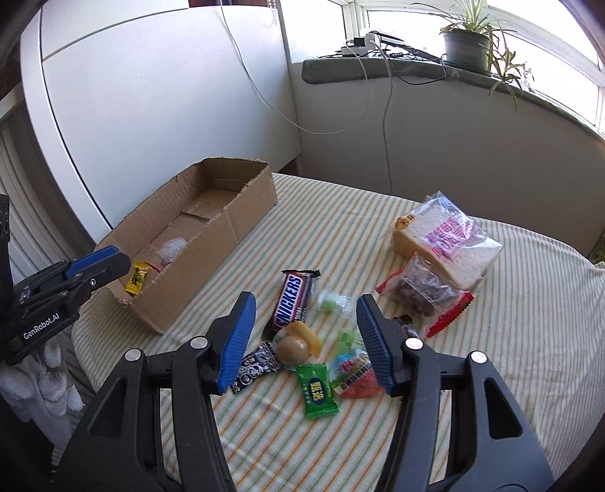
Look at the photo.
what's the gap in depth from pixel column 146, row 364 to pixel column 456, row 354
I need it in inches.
3.8 in

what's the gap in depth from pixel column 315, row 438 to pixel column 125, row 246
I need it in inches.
6.0 in

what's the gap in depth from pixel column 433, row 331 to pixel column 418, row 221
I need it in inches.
2.0 in

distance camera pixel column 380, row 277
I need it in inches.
9.2 in

